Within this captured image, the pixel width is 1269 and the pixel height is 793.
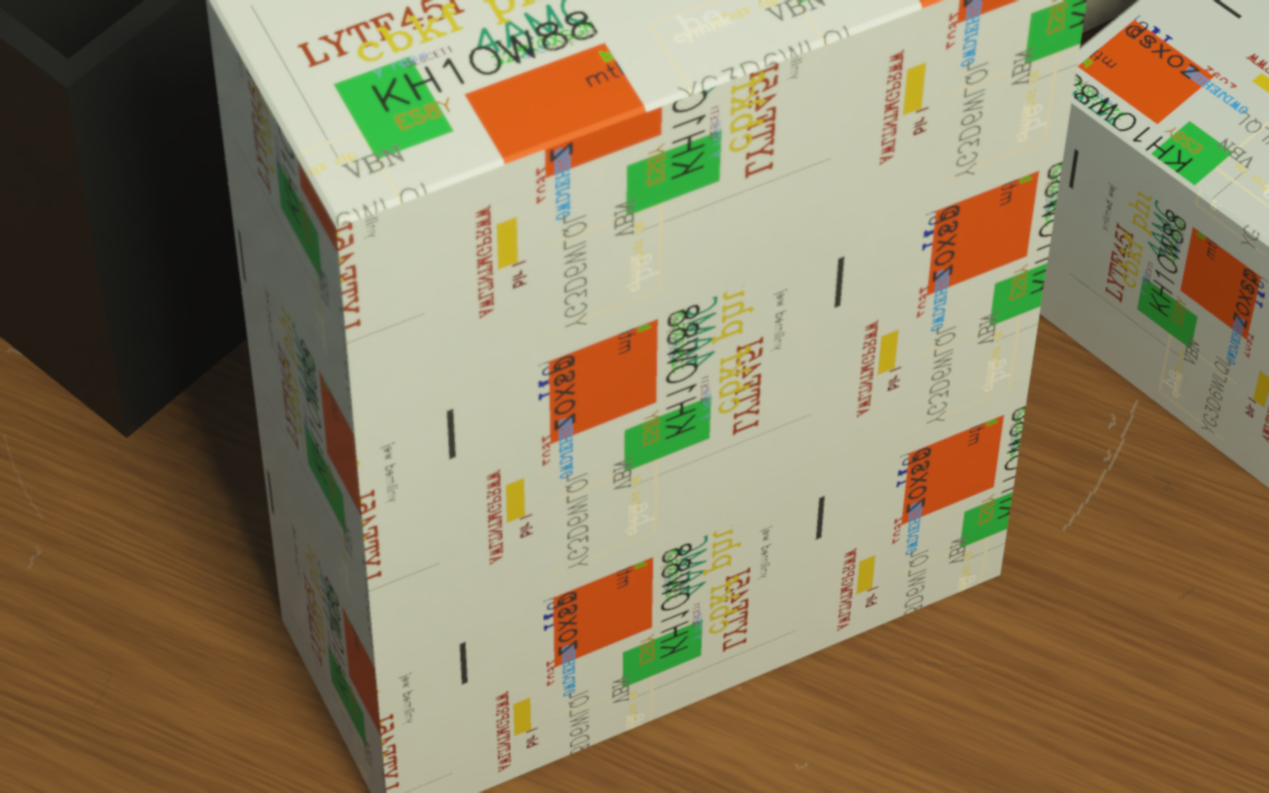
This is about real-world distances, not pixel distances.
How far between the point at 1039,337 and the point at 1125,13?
0.083m

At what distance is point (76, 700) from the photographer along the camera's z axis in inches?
32.94

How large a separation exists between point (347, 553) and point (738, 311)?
0.290 ft

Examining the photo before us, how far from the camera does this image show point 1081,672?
842mm

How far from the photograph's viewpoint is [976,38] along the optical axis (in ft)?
2.284

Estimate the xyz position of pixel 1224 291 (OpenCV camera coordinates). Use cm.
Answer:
(12.4, -2.2, 83.5)

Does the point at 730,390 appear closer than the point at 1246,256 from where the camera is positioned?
Yes

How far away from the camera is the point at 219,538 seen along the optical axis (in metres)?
0.860

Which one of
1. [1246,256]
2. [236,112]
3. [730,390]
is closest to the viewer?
[236,112]

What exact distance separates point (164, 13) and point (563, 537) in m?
0.133

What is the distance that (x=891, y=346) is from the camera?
30.02 inches

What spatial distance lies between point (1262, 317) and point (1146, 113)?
0.049m

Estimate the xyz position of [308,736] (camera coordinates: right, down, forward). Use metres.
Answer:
(-0.068, 0.071, 0.832)

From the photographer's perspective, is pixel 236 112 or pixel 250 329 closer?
pixel 236 112

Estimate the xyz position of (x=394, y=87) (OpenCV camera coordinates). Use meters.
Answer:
(-0.040, -0.052, 0.670)

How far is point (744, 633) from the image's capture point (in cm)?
82.3

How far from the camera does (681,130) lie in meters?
0.677

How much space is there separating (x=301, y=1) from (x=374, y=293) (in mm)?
52

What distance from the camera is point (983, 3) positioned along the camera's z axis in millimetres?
689

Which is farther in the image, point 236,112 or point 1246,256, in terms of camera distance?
point 1246,256

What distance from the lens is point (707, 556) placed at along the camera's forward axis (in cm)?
79.2

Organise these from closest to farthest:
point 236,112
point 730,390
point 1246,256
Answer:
1. point 236,112
2. point 730,390
3. point 1246,256

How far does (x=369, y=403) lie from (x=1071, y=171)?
0.214 m
